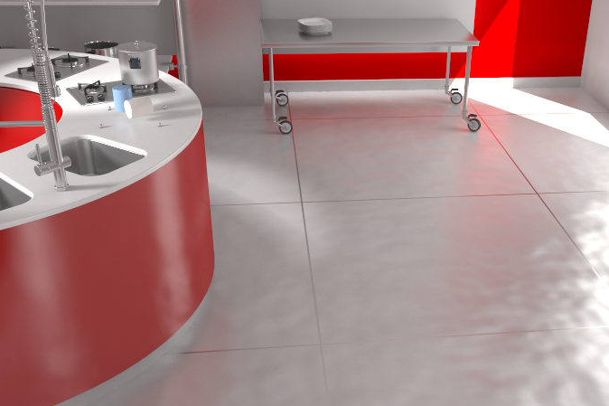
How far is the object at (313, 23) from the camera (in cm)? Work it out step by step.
Opposite edges: (298, 22), (331, 23)
Actual size ≈ 24.6 cm
Apparent size = √((331 − 298)² + (23 − 22)²) = 33 px
Focal length ≈ 800 px
Depth = focal length × actual size / apparent size = 800 × 24.6 / 33 = 596.4 cm
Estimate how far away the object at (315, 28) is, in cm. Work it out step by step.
Opposite edges: (298, 28), (331, 28)
Actual size ≈ 24.0 cm
Apparent size = 331 − 298 = 33 px
Depth = focal length × actual size / apparent size = 800 × 24.0 / 33 = 581.8 cm
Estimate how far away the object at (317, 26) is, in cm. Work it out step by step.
Opposite edges: (298, 25), (332, 25)
Actual size ≈ 24.6 cm
Apparent size = 332 − 298 = 34 px
Depth = focal length × actual size / apparent size = 800 × 24.6 / 34 = 578.8 cm
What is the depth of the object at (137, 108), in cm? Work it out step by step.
Opposite edges: (124, 109), (153, 105)
Actual size ≈ 12.7 cm
Apparent size = √((153 − 124)² + (109 − 105)²) = 29 px
Depth = focal length × actual size / apparent size = 800 × 12.7 / 29 = 350.3 cm
